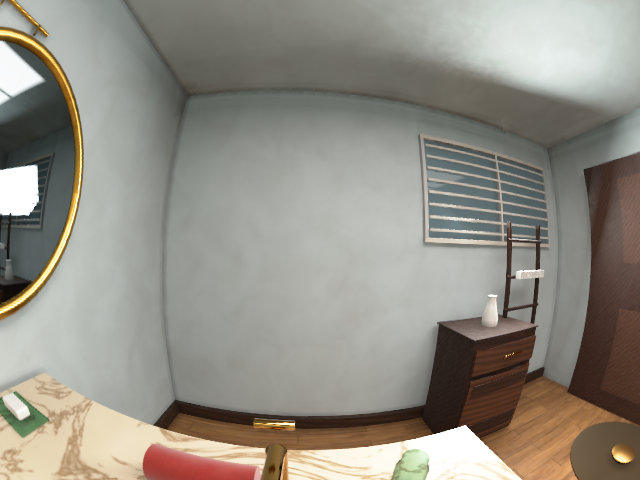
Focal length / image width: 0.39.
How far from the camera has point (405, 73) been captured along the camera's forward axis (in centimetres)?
142.4

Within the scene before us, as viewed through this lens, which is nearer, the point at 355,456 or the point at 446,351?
the point at 355,456

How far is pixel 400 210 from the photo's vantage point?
1.744 metres

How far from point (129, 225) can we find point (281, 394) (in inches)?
62.19

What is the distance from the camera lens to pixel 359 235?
67.43 inches

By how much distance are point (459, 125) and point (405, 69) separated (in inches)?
32.17

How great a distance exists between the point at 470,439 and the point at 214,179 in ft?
6.507

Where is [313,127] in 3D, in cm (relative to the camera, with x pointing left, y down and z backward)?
(4.9, -84.4, -173.1)

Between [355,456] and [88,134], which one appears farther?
[88,134]

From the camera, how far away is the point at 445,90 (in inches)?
60.10

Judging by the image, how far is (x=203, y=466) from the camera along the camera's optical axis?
30.4 cm

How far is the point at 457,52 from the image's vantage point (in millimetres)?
1092

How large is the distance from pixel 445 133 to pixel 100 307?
107.05 inches

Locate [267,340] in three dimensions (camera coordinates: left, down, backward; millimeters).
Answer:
(371, 711, -1631)

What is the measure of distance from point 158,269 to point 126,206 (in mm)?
577

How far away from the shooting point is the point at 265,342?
1.629 meters

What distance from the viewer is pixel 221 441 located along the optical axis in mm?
1281

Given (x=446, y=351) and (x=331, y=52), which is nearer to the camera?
(x=331, y=52)

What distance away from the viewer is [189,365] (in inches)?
61.92

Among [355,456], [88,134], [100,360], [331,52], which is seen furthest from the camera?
[331,52]

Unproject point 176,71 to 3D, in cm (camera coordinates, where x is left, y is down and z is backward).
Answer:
(106.7, -125.2, -132.6)

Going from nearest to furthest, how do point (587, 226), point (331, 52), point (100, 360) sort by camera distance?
point (100, 360) < point (331, 52) < point (587, 226)

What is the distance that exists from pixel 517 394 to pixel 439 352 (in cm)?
79.1
